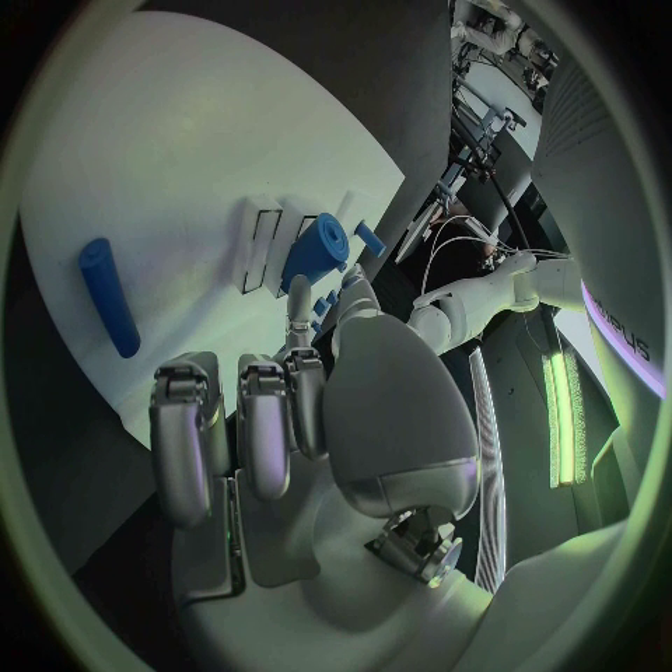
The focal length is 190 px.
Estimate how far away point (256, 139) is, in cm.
7.0
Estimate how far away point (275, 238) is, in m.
0.115
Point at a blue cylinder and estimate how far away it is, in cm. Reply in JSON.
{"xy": [322, 245], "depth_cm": 11.1}
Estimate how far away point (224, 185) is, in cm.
7.4
